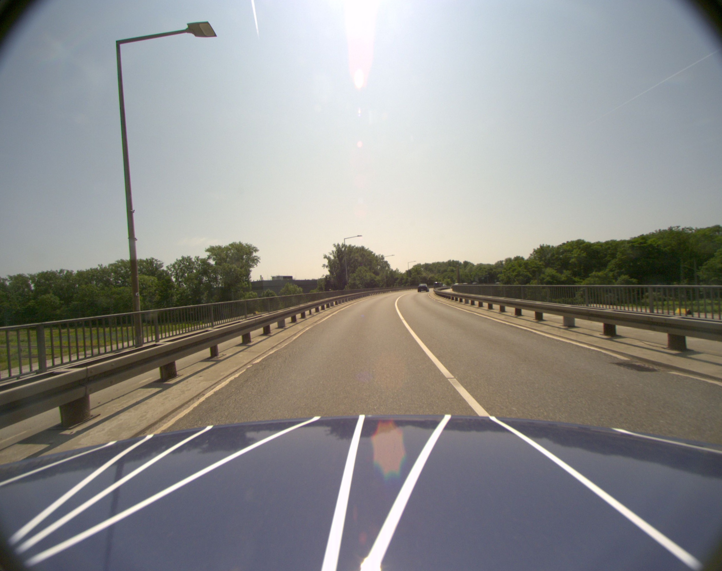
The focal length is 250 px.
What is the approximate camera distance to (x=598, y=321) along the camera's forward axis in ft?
20.0

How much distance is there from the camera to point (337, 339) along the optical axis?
797cm

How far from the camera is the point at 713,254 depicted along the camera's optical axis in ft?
244

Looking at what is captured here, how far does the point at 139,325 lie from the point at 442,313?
40.4 ft

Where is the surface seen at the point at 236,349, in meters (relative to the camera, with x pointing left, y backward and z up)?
(3.40, -6.83, -1.63)

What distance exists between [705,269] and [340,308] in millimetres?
112801

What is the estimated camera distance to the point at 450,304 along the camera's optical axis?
18.7 metres

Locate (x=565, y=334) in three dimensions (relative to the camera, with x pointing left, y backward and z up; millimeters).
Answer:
(-5766, -7193, -1308)

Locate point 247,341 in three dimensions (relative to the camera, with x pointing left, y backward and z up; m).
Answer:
(3.04, -6.72, -1.40)

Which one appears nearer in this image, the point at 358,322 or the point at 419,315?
the point at 358,322

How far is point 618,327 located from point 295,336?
841cm

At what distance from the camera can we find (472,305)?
50.8ft

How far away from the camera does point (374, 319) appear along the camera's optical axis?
12.4 m

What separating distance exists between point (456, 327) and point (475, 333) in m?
1.19

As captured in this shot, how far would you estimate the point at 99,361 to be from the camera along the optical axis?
6373 mm

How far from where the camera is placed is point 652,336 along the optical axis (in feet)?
16.1

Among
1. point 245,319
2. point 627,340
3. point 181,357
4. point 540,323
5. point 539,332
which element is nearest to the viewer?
point 181,357

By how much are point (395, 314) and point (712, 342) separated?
10691 millimetres

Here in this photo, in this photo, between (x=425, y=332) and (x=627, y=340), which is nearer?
(x=627, y=340)

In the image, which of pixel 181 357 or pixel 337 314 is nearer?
pixel 181 357

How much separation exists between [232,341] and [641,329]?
8.64 m

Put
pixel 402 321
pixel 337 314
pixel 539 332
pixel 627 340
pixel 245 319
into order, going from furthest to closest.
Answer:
pixel 337 314 → pixel 245 319 → pixel 402 321 → pixel 539 332 → pixel 627 340

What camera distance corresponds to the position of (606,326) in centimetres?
582
